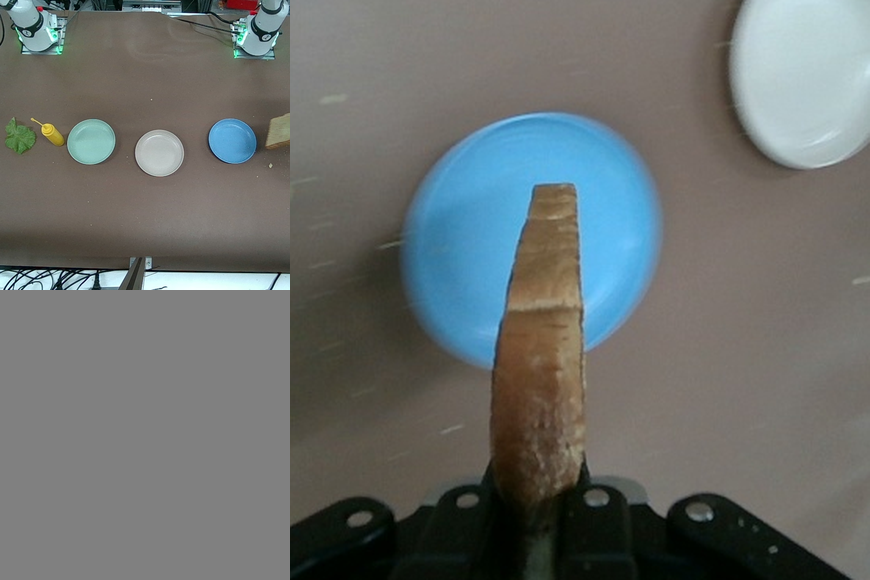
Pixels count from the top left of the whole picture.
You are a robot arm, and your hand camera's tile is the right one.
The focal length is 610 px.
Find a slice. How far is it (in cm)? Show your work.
Position in the image: (540, 340)
Edge pixels: (496, 353), (584, 353)
Span in the image = 584 − 496 = 88 px
Physical span ≈ 1.9 cm
Depth = focal length × physical span / span in the image = 610 × 1.9 / 88 = 13.2 cm
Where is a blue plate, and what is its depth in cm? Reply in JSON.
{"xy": [607, 176], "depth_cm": 49.0}
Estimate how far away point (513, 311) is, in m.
0.14
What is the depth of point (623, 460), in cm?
57.0
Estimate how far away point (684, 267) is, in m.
0.56
